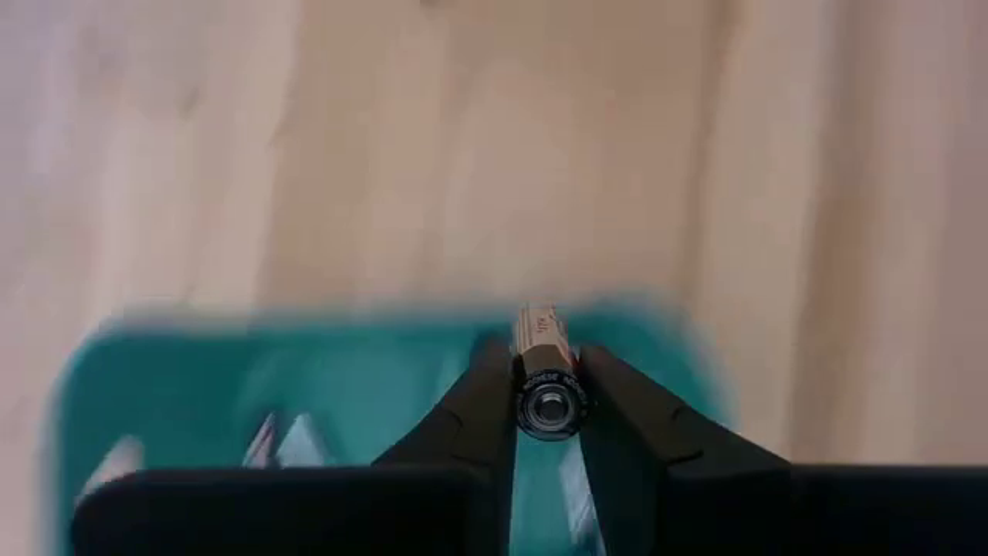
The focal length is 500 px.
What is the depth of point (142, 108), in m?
0.248
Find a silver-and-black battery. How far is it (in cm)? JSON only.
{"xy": [553, 403], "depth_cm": 9.0}
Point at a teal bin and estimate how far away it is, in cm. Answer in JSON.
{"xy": [176, 385], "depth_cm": 19.6}
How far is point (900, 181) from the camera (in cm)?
20.0
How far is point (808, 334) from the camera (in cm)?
20.1
